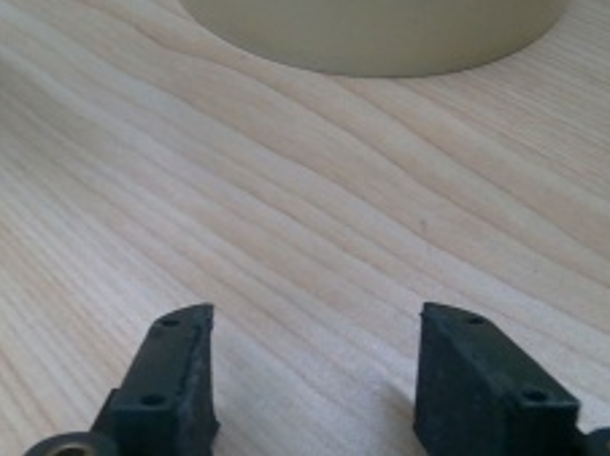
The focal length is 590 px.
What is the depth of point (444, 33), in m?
0.151
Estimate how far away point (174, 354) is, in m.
0.079
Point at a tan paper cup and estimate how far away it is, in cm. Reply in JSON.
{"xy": [341, 31], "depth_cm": 15.1}
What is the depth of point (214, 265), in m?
0.128
